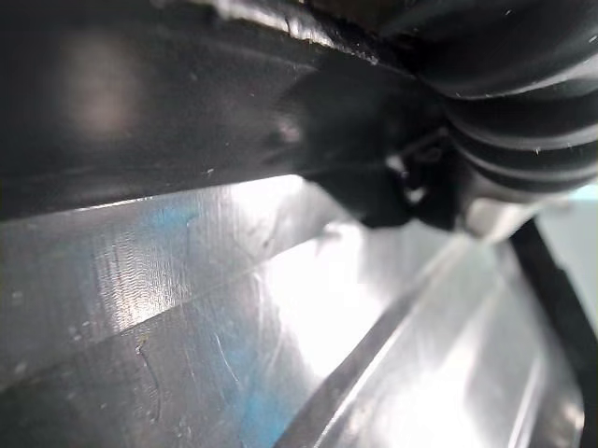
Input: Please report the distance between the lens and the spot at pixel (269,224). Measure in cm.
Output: 9.5 cm.
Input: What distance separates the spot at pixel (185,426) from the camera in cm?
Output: 6.4 cm.
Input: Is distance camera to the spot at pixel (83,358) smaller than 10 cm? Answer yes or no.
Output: Yes.
